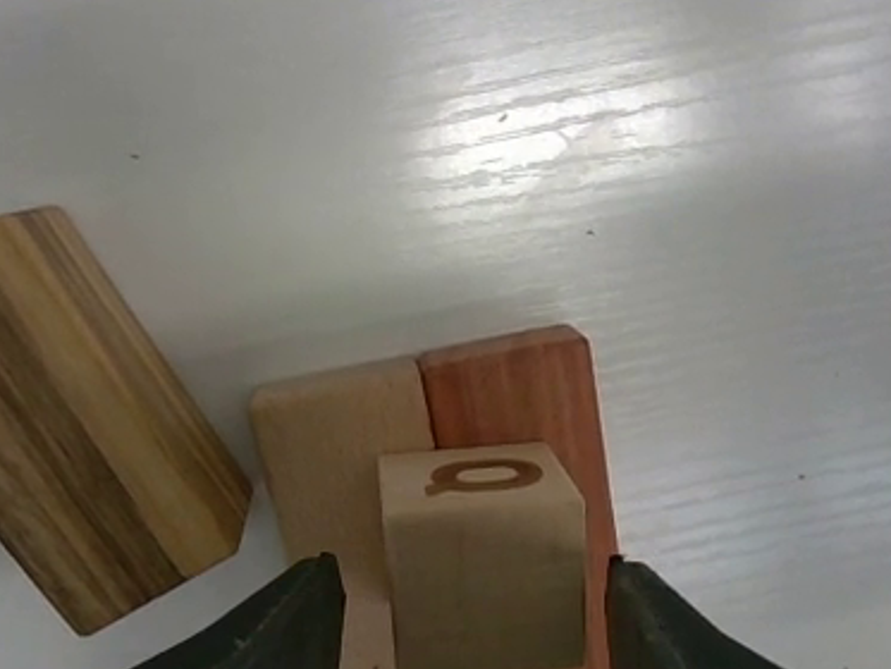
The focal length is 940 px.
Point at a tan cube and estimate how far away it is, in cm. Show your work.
Pixel: (483, 522)
Edge pixels: (390, 572), (587, 553)
Size in pixels = √((587 - 390)² + (572 - 553)²) = 198 px
Physical size ≈ 3.0 cm
Depth = focal length × physical size / size in pixels = 940 × 3.0 / 198 = 14.2 cm
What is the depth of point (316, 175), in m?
0.16
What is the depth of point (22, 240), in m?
0.13
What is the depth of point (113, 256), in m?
0.16
